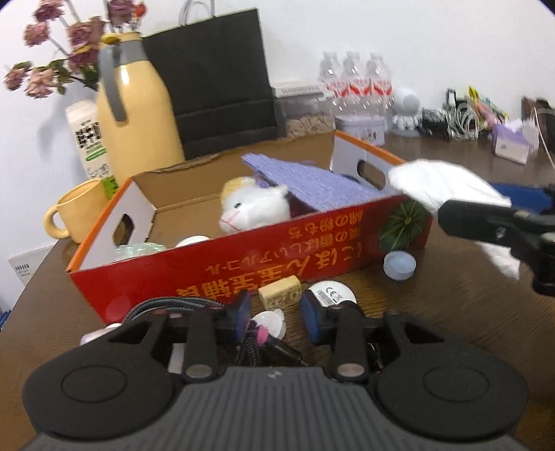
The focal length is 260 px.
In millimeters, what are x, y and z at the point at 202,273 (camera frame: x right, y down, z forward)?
(-53, 30, 180)

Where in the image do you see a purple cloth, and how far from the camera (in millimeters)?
(305, 184), 250 millimeters

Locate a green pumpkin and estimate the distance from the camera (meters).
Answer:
(402, 224), 0.205 meters

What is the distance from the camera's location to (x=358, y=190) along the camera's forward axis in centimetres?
26.0

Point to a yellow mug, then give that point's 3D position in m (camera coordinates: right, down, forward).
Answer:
(78, 212), at (-0.305, -0.030, 0.315)

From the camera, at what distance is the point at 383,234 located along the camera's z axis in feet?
0.673

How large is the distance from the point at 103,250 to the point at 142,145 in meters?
0.216

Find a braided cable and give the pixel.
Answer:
(173, 305)

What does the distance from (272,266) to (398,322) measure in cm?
11.9

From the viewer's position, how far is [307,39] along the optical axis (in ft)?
1.636

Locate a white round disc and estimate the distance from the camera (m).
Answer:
(331, 295), 0.182 m

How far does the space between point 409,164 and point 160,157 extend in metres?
0.375

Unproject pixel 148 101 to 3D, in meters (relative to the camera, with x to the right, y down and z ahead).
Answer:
(-0.200, -0.205, 0.335)

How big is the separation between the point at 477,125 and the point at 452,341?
2.632ft

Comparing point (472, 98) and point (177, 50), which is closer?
point (177, 50)

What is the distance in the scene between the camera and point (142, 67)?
1.046ft

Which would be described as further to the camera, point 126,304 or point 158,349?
point 126,304

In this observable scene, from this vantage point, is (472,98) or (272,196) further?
(472,98)

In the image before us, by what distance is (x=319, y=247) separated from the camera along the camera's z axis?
7.64 inches

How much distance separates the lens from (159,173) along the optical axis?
34.6 centimetres

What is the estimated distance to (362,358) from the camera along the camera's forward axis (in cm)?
6.4

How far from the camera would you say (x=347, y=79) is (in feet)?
1.741

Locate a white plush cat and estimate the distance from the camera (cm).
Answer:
(257, 208), 21.2 cm
